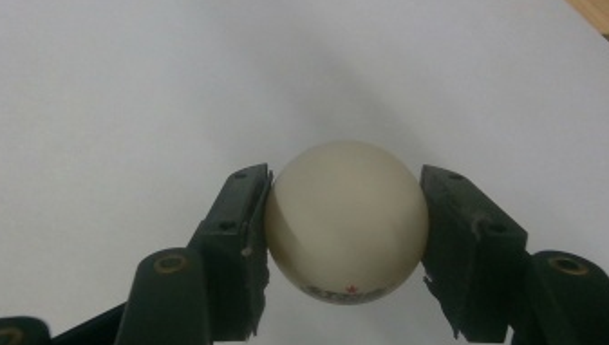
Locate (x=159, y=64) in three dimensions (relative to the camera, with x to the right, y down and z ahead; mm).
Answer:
(-83, -63, 227)

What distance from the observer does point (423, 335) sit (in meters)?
0.207

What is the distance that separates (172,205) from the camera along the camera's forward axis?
210 millimetres

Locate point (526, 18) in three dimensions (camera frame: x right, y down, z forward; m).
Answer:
(0.147, -0.101, 0.258)

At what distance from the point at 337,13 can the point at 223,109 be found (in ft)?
0.308

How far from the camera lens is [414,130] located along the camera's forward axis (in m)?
0.232

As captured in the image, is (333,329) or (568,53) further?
(568,53)

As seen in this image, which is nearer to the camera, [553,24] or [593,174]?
[593,174]

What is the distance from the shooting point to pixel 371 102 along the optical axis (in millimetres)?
234

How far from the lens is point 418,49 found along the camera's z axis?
245 millimetres

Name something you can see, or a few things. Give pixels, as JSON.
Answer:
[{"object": "cream-white ball", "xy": [346, 223]}]

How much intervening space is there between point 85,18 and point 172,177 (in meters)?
0.109

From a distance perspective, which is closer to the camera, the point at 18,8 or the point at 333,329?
the point at 333,329

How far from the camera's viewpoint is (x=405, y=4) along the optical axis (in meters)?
0.252

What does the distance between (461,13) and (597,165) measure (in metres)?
0.126

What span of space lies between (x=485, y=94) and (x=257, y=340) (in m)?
0.195

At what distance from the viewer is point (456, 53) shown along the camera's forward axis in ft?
0.811

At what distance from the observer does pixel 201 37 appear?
233mm
